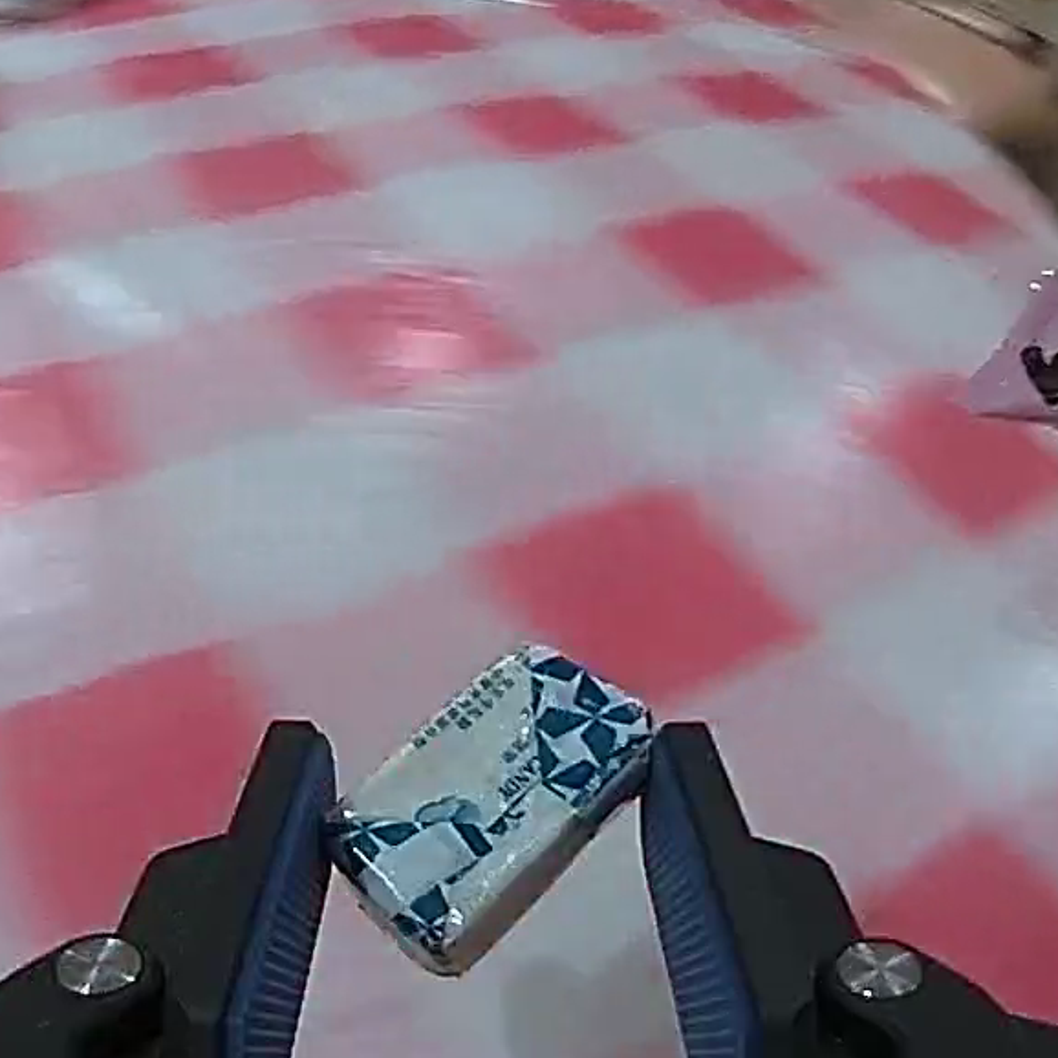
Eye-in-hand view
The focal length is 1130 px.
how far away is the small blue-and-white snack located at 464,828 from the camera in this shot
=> About 10.3 centimetres.
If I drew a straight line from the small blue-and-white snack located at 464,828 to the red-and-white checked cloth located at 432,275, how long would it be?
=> About 25.1 centimetres.
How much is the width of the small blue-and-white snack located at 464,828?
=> About 2.0 centimetres.
